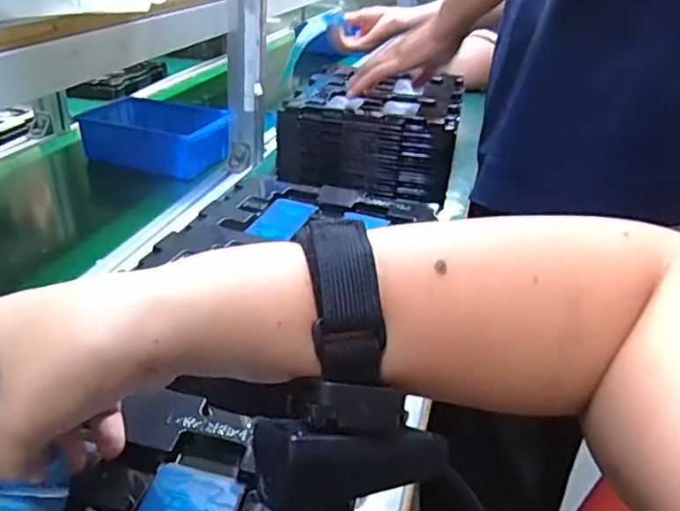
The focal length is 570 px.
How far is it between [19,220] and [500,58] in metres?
1.277

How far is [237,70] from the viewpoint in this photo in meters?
0.756

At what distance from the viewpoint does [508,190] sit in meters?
0.677

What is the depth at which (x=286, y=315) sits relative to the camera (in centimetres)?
20.7

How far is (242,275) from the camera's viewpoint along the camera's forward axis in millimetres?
204

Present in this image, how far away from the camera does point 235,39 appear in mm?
739

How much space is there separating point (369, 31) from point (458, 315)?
2.943ft

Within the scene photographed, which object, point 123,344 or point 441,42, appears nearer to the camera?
point 123,344

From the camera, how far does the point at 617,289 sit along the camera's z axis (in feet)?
0.740

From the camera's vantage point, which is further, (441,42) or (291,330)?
(441,42)

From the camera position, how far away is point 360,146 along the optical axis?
73.7cm

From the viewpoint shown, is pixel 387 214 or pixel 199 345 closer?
pixel 199 345

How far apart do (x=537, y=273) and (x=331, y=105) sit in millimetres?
578

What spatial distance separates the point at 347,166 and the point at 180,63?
0.821 meters

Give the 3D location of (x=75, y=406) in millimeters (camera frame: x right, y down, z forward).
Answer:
(-94, 53, 192)

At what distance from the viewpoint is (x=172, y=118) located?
34.41 inches

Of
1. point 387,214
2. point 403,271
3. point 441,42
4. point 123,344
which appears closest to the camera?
point 123,344

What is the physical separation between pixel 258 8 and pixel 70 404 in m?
0.641

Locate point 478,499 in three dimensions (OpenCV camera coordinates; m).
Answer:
(0.210, 0.375, 0.909)

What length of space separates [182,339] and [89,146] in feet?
2.276

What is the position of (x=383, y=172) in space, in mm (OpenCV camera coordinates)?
(53, -106, 743)

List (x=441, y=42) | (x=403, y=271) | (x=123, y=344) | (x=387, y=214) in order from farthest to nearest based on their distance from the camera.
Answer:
(x=441, y=42), (x=387, y=214), (x=403, y=271), (x=123, y=344)

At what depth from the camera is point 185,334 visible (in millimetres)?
199
